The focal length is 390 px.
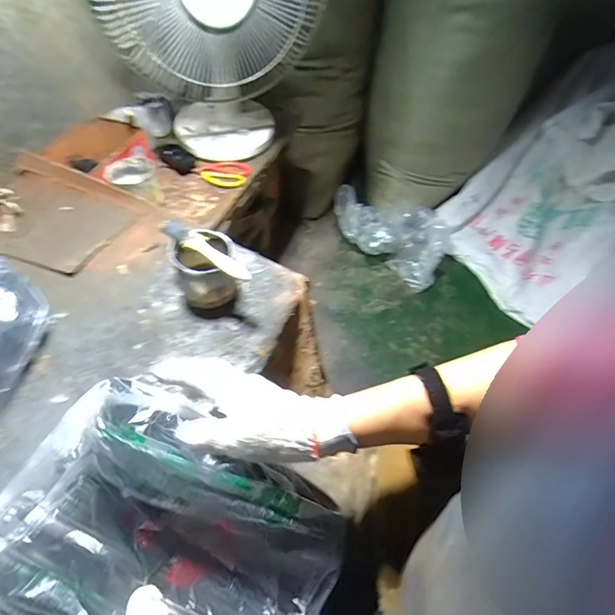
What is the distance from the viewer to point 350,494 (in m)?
0.483

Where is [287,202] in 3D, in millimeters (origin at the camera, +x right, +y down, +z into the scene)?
(-79, -420, 1545)

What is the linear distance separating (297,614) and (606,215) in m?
1.525

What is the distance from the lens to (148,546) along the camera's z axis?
13.03 inches

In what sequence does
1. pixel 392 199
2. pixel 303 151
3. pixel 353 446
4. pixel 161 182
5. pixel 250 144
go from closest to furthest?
1. pixel 353 446
2. pixel 161 182
3. pixel 250 144
4. pixel 303 151
5. pixel 392 199

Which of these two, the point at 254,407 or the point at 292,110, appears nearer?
the point at 254,407

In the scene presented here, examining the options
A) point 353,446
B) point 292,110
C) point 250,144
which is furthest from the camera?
point 292,110

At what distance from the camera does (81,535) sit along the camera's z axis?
0.318 metres

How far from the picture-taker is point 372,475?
488 millimetres

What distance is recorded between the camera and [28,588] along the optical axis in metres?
0.293

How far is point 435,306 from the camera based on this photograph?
136.0 cm

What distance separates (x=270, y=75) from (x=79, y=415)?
78.2cm

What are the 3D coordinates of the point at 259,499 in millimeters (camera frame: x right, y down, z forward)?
(-43, 175, 353)

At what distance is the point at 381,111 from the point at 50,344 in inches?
48.49

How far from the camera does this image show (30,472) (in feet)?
1.154

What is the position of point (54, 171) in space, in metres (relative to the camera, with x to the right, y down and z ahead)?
(-0.455, -0.244, 0.696)

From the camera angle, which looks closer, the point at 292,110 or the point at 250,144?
the point at 250,144

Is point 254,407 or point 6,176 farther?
point 6,176

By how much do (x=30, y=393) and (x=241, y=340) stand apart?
0.926 feet

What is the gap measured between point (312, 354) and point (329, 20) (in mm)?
1162

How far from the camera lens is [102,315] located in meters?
0.596

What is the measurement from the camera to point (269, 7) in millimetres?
704

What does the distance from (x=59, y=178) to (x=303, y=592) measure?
0.753 meters
